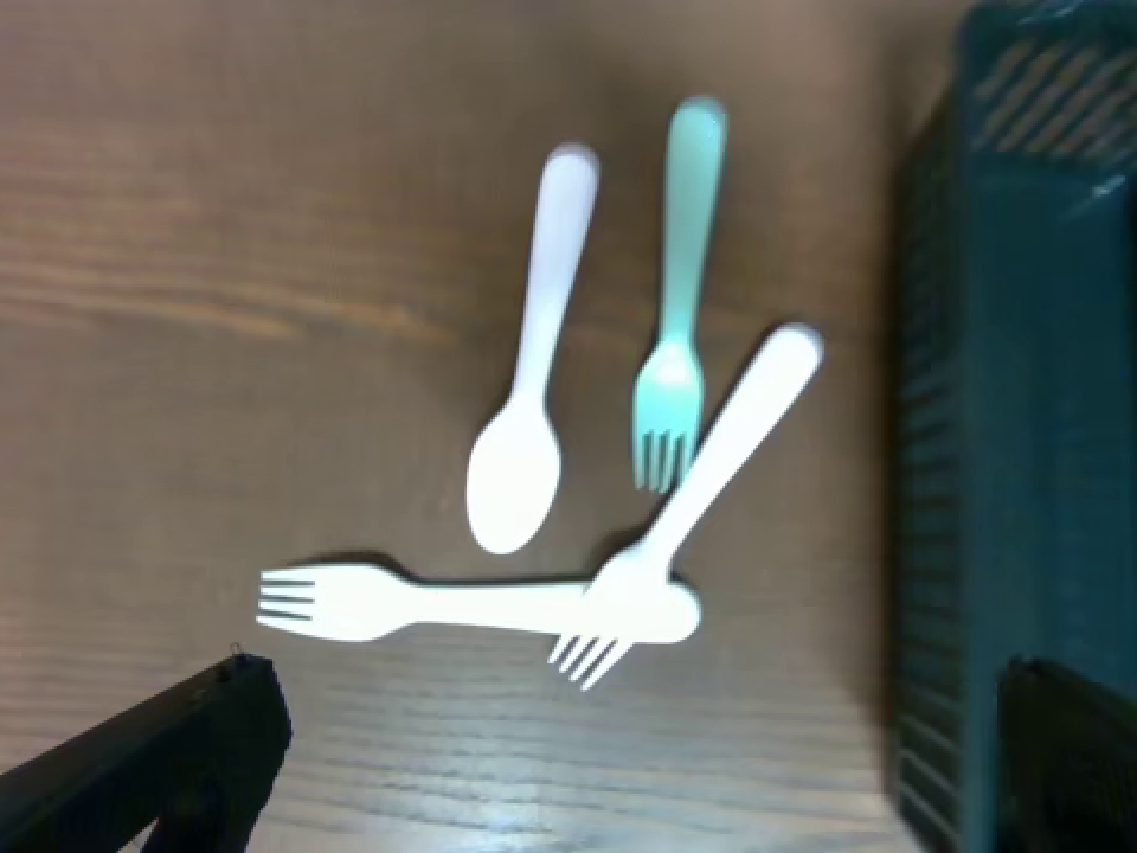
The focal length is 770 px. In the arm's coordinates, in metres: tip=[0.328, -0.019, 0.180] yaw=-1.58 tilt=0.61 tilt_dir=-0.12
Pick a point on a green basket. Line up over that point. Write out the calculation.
Green basket: pixel (1135, 536)
Spot straight below the gripper: (586, 596)
Offset right in the image ≈ 0.219 m
Offset up in the image ≈ 0.024 m
Image right, in the arm's axes = (cos(yaw), sin(yaw)) = (cos(-1.58), sin(-1.58)) = (-0.009, -1.000)
Image up, in the arm's axes = (-sin(yaw), cos(yaw)) = (1.000, -0.009)
Move = offset right * image right + offset up * image up = 0.219 * (-0.009, -1.000) + 0.024 * (1.000, -0.009) = (0.022, -0.219) m
New position = tip + move = (0.328, -0.019) + (0.022, -0.219) = (0.350, -0.238) m
Distance to move = sqrt(0.022^2 + (-0.219)^2) = 0.220 m
Lined up before moving (within 0.02 m)? 0.220 >= 0.02, so no
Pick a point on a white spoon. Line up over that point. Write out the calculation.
White spoon: pixel (515, 458)
Spot straight below the gripper: (586, 596)
Offset right in the image ≈ -0.027 m
Offset up in the image ≈ 0.050 m
Image right, in the arm's axes = (cos(yaw), sin(yaw)) = (cos(-1.58), sin(-1.58)) = (-0.009, -1.000)
Image up, in the arm's axes = (-sin(yaw), cos(yaw)) = (1.000, -0.009)
Move = offset right * image right + offset up * image up = -0.027 * (-0.009, -1.000) + 0.050 * (1.000, -0.009) = (0.050, 0.027) m
New position = tip + move = (0.328, -0.019) + (0.050, 0.027) = (0.378, 0.008) m
Distance to move = sqrt(0.050^2 + 0.027^2) = 0.057 m
Lined up before moving (within 0.02 m)? 0.057 >= 0.02, so no
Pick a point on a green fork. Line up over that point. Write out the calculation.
Green fork: pixel (666, 392)
Spot straight below the gripper: (586, 596)
Offset right in the image ≈ 0.029 m
Offset up in the image ≈ 0.076 m
Image right, in the arm's axes = (cos(yaw), sin(yaw)) = (cos(-1.58), sin(-1.58)) = (-0.009, -1.000)
Image up, in the arm's axes = (-sin(yaw), cos(yaw)) = (1.000, -0.009)
Move = offset right * image right + offset up * image up = 0.029 * (-0.009, -1.000) + 0.076 * (1.000, -0.009) = (0.076, -0.030) m
New position = tip + move = (0.328, -0.019) + (0.076, -0.030) = (0.404, -0.049) m
Distance to move = sqrt(0.076^2 + (-0.030)^2) = 0.082 m
Lined up before moving (within 0.02 m)? 0.082 >= 0.02, so no
